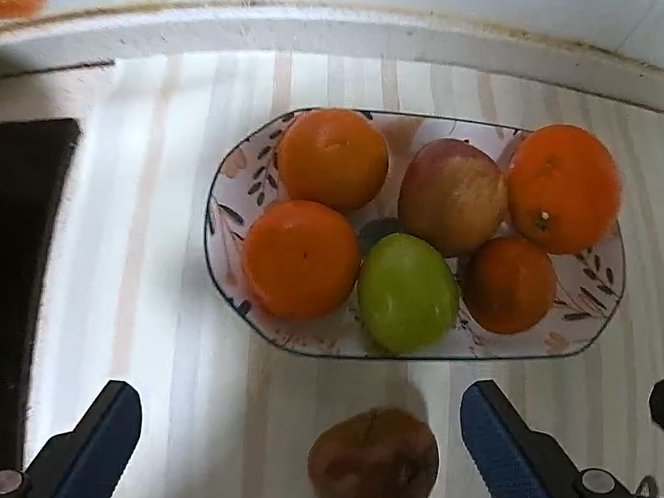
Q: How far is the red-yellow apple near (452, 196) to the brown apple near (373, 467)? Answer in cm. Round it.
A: About 14cm.
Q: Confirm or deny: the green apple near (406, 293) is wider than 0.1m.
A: No.
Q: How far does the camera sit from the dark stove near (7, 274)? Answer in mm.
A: About 276mm.
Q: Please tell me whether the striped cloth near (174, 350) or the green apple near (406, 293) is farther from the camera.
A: The striped cloth.
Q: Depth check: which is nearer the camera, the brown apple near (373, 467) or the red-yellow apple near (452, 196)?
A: The brown apple.
